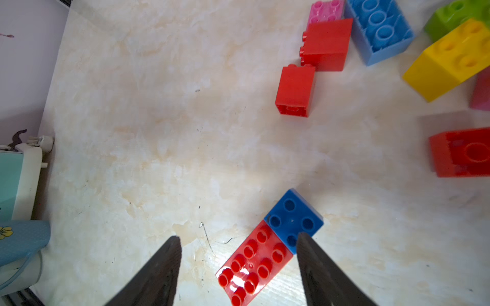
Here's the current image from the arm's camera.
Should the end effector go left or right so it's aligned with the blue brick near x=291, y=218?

right

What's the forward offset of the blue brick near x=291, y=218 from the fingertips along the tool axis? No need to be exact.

roughly 3 centimeters

